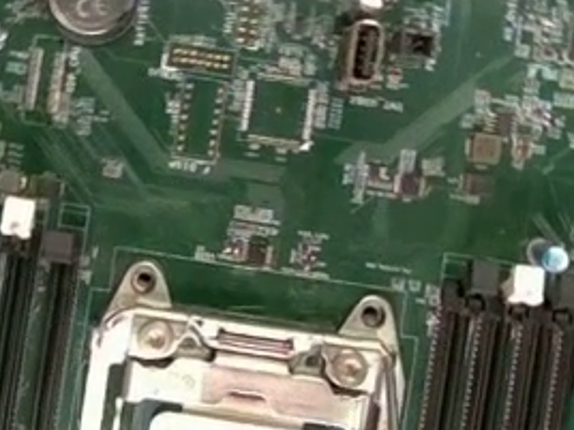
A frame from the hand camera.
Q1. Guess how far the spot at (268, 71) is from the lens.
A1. Roughly 20.5 cm

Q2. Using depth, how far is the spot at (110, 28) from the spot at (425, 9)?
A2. Roughly 7.7 cm

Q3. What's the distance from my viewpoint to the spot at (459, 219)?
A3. Roughly 21.3 cm

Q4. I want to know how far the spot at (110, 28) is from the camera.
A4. Roughly 19.4 cm

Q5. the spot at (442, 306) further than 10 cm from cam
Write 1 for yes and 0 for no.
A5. 1

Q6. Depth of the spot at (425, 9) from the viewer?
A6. Roughly 20.9 cm

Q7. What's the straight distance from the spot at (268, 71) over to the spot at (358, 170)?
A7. Roughly 3.2 cm

